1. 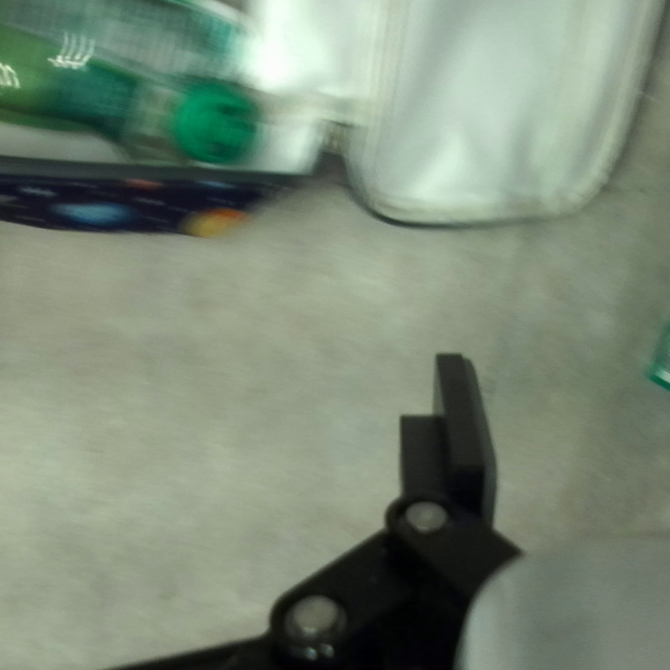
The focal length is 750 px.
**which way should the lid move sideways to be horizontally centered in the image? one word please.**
right

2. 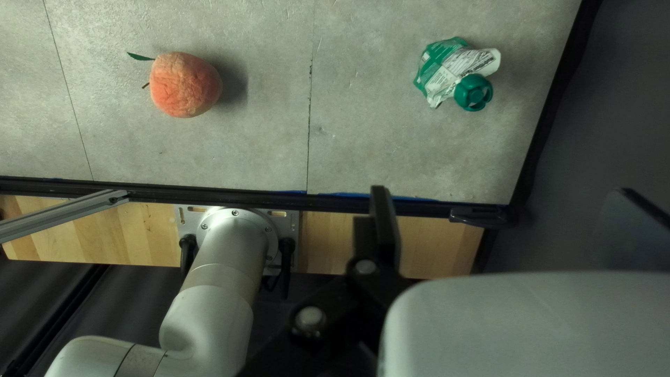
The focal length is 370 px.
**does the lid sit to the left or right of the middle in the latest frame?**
right

